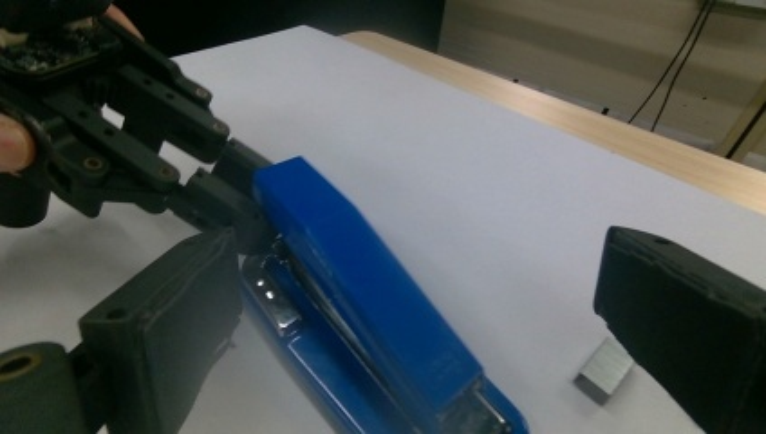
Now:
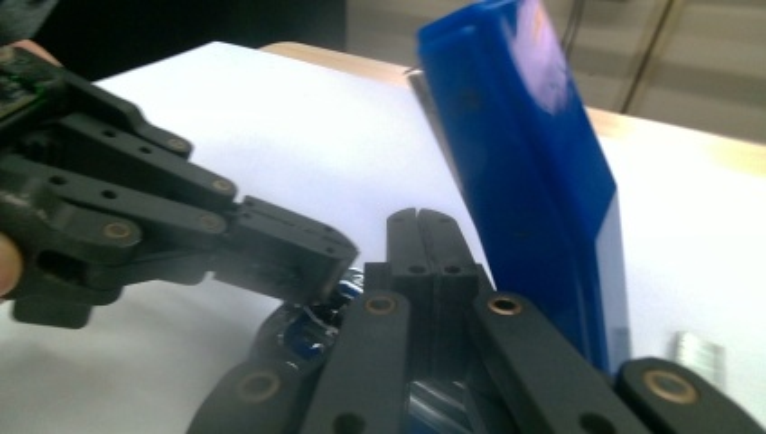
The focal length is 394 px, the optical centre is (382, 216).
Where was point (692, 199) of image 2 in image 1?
[699, 233]
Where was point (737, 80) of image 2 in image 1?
out of view
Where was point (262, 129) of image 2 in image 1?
[313, 106]
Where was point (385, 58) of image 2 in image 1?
[478, 57]
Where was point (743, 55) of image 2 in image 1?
out of view
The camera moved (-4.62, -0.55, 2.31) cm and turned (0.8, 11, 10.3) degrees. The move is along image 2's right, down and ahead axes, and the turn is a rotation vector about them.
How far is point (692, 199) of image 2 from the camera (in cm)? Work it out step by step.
Same point in image 1: (699, 233)
Lens distortion: small
With the camera's turn undone = (699, 233) rotated by (-0.8, -11, -10.3) degrees = (589, 192)
Parallax in x = 589 - 692 = -103 px
Pixels from centre = 589 - 382 = 207 px
Depth = (focal length × move right - pixels from centre × move ahead) / parallax = (394 × (-4.62) - 207 × 2.31) / (-103) = (-1820.28 - 478.17) / (-103) = -2298.45 / (-103) = 22.3 cm
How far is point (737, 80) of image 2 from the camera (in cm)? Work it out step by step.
Same point in image 1: out of view, so can't triangulate
Depth ≈ 106.0 cm
